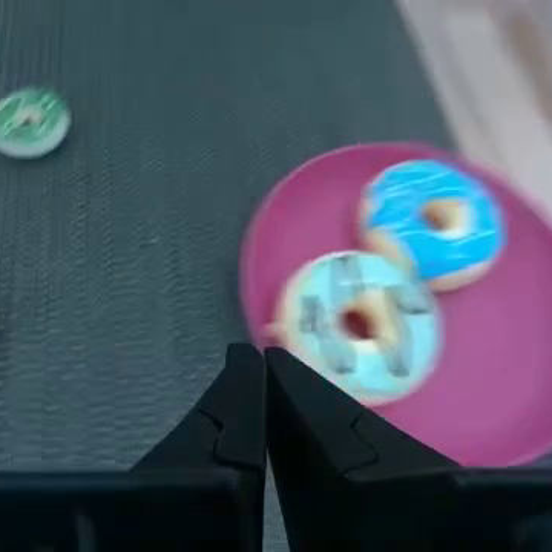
How wide do my fingers need to spread to hold the blue donut at 416,184?
a: 3.1 inches
b: 6.4 inches
a
Camera-to-blue donut at 416,184 range?
a: 11.6 inches
b: 51.4 inches
c: 24.5 inches
a
